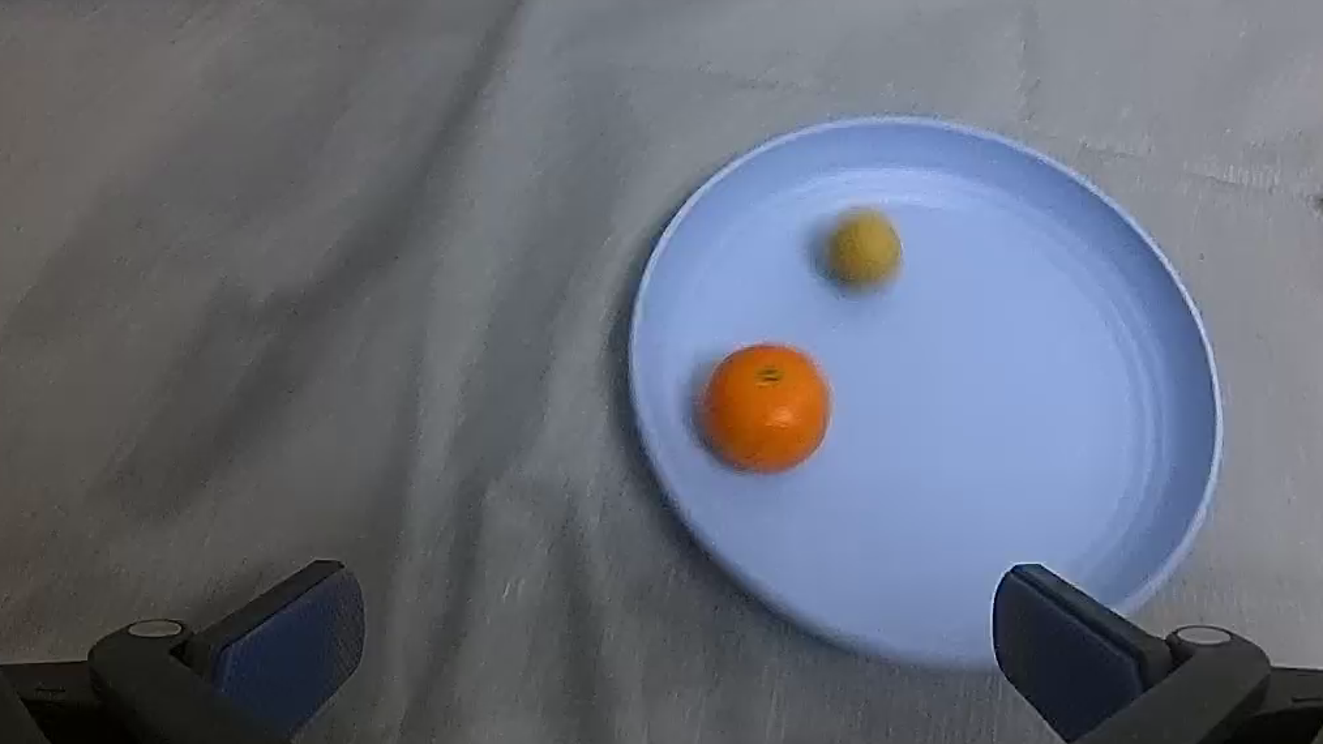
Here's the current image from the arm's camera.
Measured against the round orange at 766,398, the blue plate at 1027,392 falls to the right in the image.
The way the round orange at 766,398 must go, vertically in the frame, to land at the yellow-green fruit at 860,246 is up.
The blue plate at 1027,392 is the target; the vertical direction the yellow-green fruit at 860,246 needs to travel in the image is down.
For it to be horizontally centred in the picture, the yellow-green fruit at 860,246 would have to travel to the left.
